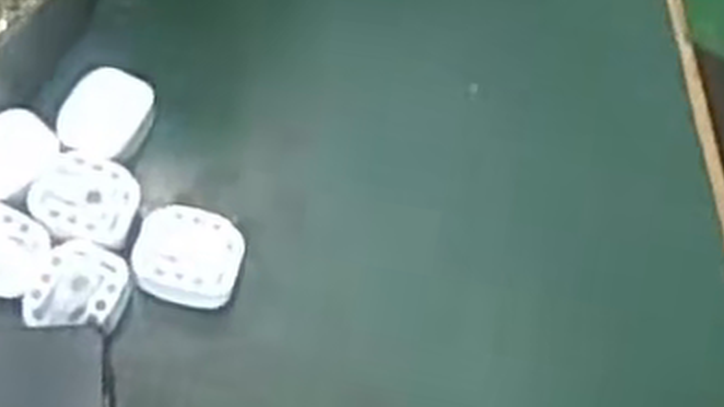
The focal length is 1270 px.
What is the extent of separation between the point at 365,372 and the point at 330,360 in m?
0.01

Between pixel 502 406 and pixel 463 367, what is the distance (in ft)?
0.06

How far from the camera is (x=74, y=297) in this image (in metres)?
0.19

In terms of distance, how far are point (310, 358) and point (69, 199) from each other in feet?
0.72

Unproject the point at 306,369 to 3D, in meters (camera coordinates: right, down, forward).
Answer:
(-0.018, 0.053, 0.404)

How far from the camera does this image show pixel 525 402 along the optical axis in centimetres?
40.7

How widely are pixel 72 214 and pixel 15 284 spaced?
14 millimetres

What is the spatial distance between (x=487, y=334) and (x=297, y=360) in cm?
6.3

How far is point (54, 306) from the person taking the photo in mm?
188

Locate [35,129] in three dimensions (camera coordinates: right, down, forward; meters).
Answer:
(-0.053, -0.012, 0.201)

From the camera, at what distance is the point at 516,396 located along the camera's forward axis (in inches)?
16.09

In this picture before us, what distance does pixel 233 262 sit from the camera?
196 mm

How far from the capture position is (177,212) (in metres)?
0.20

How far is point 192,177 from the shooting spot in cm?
41.1

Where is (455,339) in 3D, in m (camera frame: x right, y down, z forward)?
(0.030, 0.044, 0.416)

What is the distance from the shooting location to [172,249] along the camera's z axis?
19.3 cm

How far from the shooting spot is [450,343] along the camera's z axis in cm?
41.6

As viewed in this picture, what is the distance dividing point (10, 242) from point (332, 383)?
22.3 cm
